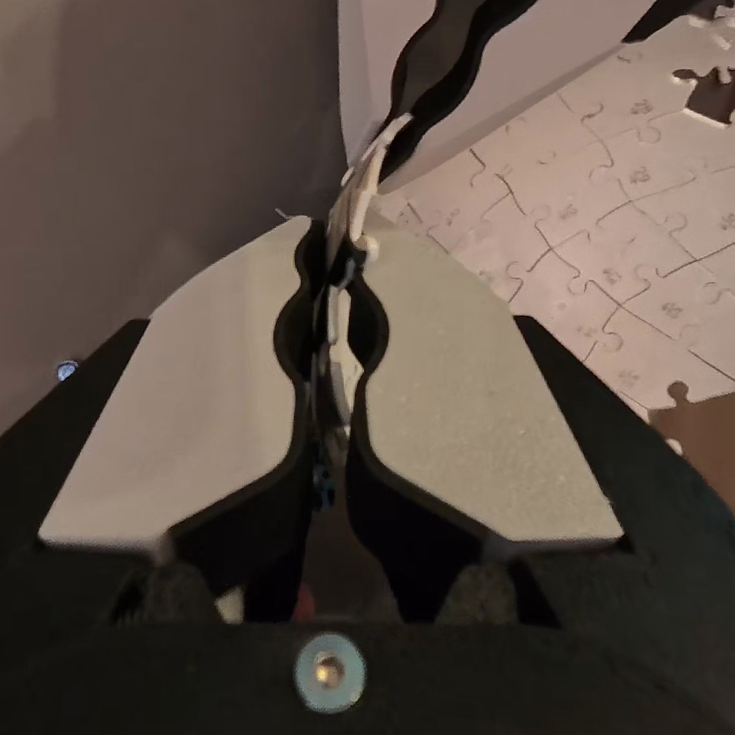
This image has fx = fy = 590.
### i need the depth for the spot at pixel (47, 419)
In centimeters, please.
7.7 centimeters

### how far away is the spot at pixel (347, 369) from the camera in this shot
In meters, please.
0.114 meters

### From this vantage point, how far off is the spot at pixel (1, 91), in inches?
4.7 inches

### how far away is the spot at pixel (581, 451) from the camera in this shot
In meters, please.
0.077 meters

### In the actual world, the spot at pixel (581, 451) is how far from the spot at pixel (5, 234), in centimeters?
12.7 centimeters

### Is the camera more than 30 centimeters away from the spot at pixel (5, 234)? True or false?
false

